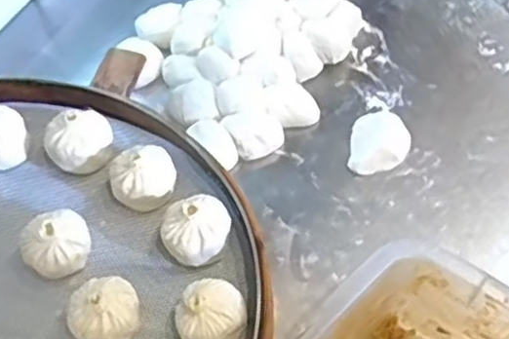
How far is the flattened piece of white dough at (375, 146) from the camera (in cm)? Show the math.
Opposite edges: (379, 110), (379, 173)
True size ≈ 7.1 cm
Size in the image = 173 − 110 = 63 px
Focal length ≈ 680 px
Distance = focal length × true size ÷ size in the image = 680 × 7.1 ÷ 63 = 76.6 cm
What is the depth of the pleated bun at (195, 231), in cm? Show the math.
Opposite edges: (195, 194), (195, 268)
True size ≈ 6.6 cm
Size in the image = 268 − 194 = 74 px
Distance = focal length × true size ÷ size in the image = 680 × 6.6 ÷ 74 = 60.6 cm
